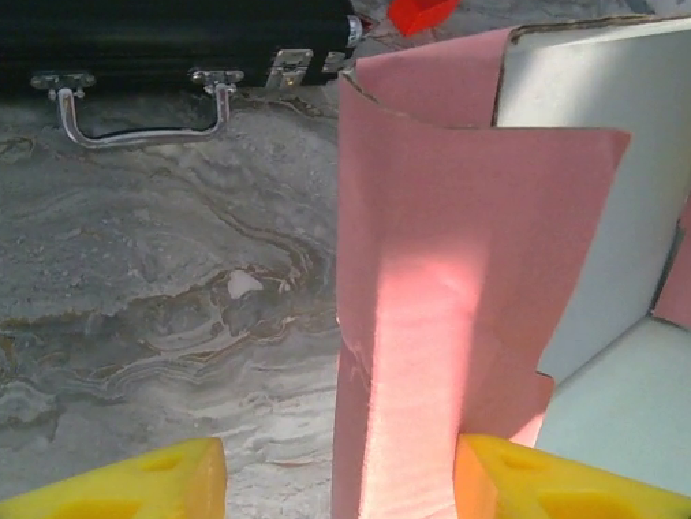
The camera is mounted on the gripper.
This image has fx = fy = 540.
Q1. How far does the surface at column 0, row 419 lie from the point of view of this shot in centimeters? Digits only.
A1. 26.4

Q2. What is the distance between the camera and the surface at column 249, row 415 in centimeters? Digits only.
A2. 31.0

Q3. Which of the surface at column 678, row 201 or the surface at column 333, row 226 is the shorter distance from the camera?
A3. surface at column 678, row 201

